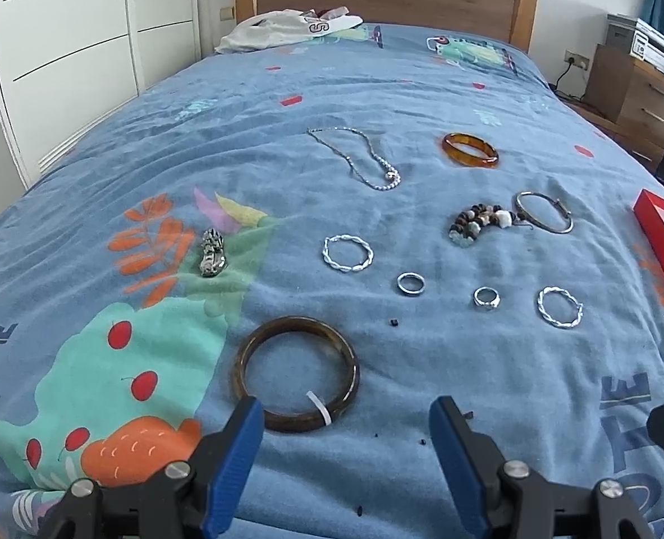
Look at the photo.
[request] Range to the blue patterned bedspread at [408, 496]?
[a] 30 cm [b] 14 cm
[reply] b
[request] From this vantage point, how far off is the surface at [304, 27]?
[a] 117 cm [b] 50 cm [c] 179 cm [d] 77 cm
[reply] a
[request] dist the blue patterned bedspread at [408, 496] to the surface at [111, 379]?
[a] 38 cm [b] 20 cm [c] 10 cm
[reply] b
